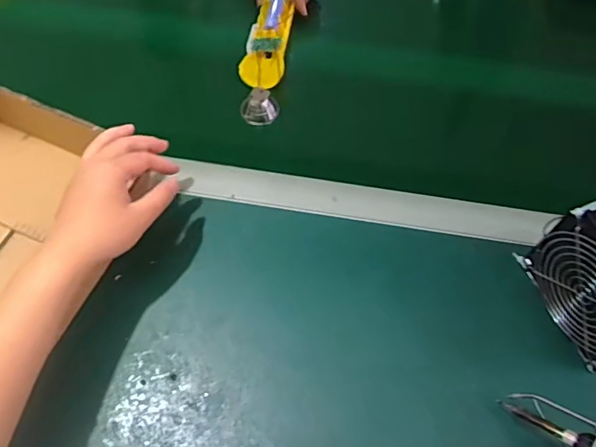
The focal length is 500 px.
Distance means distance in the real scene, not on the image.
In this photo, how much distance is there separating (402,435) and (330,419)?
0.06 metres

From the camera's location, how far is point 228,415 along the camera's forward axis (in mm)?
430

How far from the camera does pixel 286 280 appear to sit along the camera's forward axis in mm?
490

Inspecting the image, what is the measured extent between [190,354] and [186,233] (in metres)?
0.12

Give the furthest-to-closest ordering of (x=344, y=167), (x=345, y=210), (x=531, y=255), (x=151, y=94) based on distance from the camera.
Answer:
(x=151, y=94) → (x=344, y=167) → (x=345, y=210) → (x=531, y=255)

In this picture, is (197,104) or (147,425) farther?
(197,104)

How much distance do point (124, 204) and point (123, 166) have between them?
3.4 cm

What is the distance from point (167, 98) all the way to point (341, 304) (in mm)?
953

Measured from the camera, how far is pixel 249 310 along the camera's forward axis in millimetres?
479

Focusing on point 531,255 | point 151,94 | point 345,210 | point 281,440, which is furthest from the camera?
point 151,94

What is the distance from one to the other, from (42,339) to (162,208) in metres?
0.14

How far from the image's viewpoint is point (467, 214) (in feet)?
1.68

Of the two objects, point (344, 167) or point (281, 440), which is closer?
point (281, 440)

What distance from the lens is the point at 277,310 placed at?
0.48 metres

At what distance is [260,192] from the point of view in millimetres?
535

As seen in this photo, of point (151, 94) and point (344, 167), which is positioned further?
point (151, 94)

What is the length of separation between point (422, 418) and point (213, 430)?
178 millimetres

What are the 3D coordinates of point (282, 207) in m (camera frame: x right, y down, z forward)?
(-0.015, -0.016, 0.529)

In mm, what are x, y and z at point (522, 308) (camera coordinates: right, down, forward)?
(214, 81, 469)

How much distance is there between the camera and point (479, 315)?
1.545 feet

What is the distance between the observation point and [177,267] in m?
0.50

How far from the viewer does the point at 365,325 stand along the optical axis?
46.7cm

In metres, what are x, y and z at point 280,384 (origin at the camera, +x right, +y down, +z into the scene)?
(-0.015, 0.143, 0.447)
